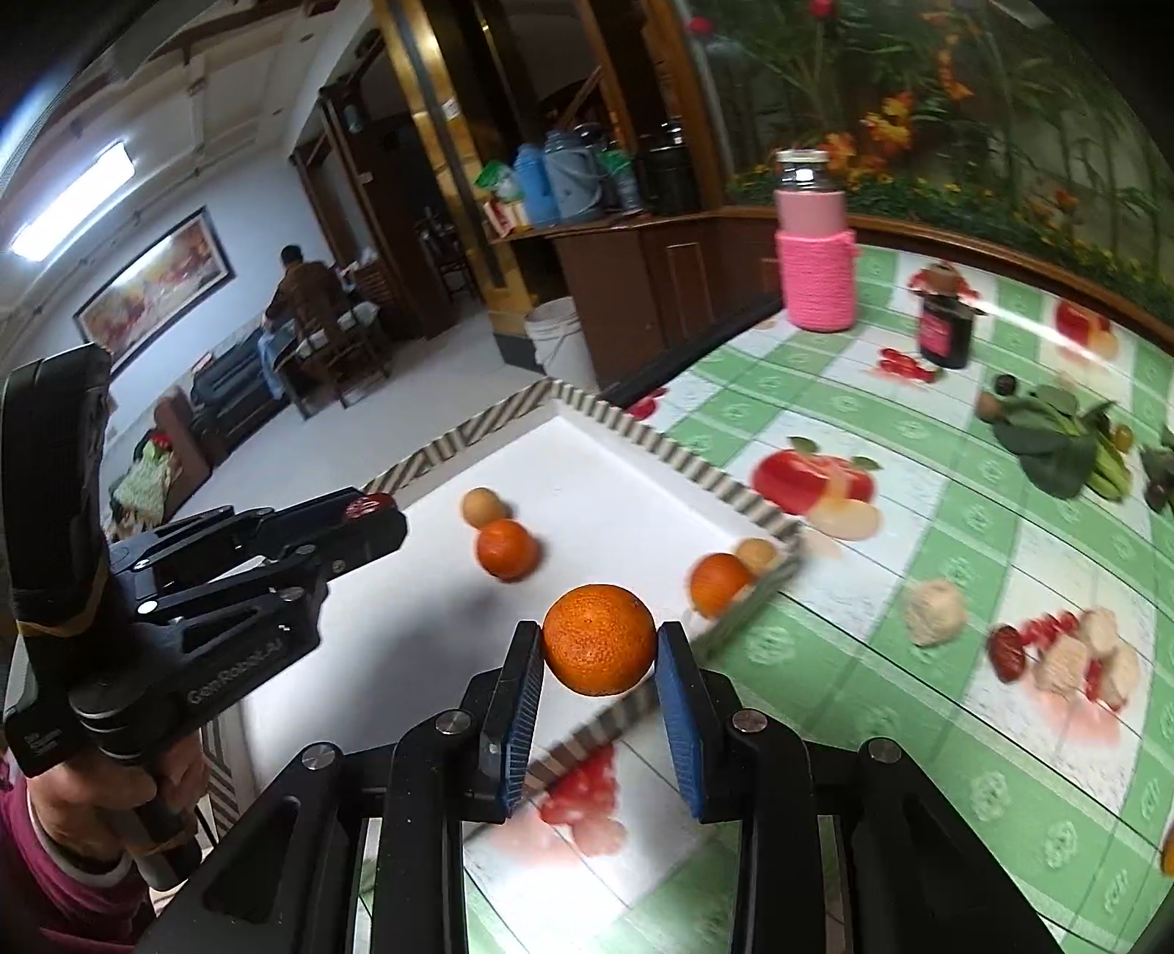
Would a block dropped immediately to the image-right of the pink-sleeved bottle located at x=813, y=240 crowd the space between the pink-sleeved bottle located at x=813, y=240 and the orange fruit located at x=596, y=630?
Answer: No
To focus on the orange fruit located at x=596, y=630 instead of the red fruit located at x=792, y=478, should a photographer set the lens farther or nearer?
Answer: Nearer
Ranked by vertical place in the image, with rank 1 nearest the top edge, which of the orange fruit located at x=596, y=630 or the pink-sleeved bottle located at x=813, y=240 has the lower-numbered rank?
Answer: The pink-sleeved bottle
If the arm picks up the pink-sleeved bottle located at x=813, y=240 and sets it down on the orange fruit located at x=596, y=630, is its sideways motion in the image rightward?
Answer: No
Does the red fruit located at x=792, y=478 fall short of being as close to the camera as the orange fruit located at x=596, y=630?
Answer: Yes
